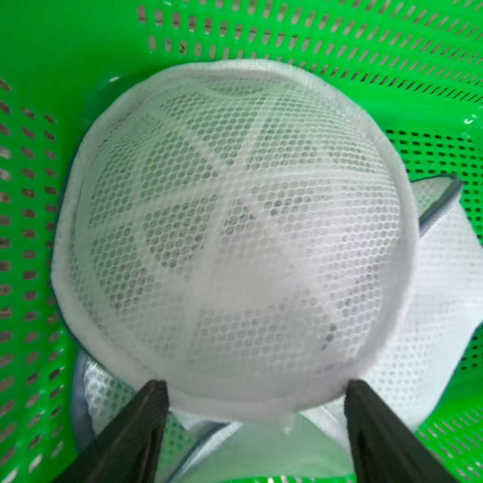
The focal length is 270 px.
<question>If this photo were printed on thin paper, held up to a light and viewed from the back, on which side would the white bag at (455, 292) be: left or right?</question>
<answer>left</answer>
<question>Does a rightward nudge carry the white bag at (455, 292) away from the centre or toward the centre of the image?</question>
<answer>away from the centre</answer>
